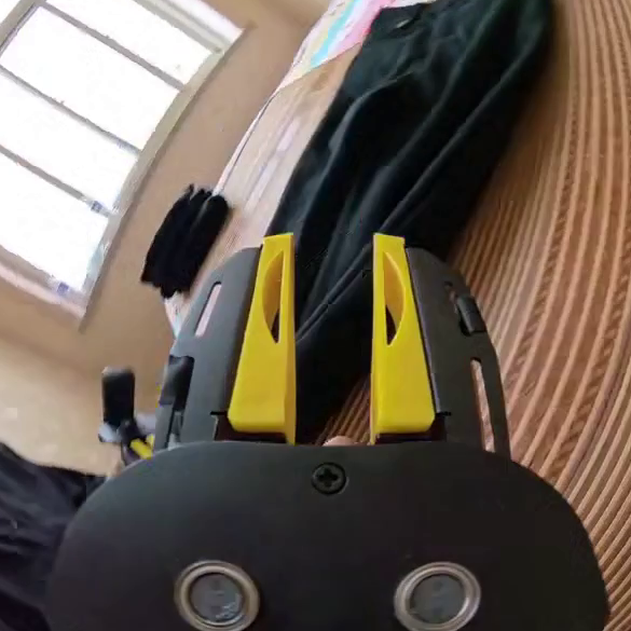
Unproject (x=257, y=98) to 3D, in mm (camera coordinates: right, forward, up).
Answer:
(-323, 1279, 1109)

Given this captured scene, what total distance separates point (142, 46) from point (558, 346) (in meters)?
2.064

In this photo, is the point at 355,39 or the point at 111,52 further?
the point at 111,52

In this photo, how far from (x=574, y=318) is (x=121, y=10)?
7.353 feet

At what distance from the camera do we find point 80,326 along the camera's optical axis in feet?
4.462

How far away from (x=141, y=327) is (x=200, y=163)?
0.928m

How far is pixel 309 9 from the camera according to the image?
101.1 cm

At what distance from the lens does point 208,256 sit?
0.800 m

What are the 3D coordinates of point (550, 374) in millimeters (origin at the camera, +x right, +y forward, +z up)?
(153, 164, -48)

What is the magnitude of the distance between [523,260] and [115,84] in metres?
1.914

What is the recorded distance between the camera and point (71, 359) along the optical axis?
139.2 cm

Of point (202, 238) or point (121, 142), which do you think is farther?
point (121, 142)

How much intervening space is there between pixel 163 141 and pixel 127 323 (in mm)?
963

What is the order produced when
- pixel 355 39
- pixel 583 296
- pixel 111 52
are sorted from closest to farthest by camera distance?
pixel 583 296 → pixel 355 39 → pixel 111 52

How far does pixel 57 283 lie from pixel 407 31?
5.948ft

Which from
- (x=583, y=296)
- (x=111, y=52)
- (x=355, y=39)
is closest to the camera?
(x=583, y=296)

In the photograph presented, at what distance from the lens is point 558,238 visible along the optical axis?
166mm

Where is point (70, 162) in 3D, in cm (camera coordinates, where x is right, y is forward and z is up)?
(-131.0, 112.9, 70.9)

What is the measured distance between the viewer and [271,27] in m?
1.114

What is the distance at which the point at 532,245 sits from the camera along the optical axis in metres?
0.182

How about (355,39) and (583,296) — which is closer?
(583,296)

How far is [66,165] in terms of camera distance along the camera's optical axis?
1124 millimetres

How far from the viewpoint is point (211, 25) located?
42.61 inches
